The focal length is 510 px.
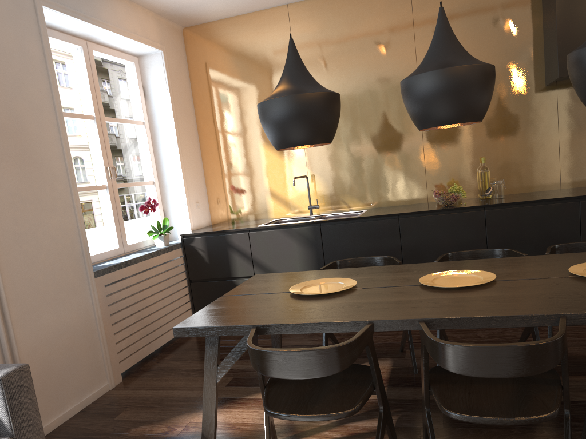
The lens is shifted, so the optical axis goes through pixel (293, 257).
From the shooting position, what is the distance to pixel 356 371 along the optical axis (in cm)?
220

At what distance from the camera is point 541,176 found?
424cm

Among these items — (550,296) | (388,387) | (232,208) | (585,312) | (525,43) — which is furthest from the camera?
(232,208)

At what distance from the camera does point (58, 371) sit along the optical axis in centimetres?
302

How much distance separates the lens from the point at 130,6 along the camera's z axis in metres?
4.03

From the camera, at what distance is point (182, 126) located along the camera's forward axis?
15.4 feet

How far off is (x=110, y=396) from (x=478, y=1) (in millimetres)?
4123

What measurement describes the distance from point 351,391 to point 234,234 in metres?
2.52

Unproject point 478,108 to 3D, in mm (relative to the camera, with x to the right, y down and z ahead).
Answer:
(796, -638, 2170)

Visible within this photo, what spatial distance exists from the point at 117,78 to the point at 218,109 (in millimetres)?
49007

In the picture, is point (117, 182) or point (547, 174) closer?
point (547, 174)

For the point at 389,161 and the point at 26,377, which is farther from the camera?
the point at 389,161

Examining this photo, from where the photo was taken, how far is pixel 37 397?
9.37 ft

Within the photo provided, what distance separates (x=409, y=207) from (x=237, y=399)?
7.22ft

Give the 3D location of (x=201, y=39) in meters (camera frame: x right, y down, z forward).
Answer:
(-0.87, -2.08, 4.81)

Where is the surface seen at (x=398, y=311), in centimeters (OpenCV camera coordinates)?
(43, 22, 208)

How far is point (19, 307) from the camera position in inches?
109

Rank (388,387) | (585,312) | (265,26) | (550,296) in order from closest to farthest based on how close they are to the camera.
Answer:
(585,312)
(550,296)
(388,387)
(265,26)

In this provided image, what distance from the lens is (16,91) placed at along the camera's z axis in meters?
2.88

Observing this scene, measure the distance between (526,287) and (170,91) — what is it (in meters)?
3.54

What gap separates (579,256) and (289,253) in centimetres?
221

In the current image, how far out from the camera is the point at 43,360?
9.58 ft
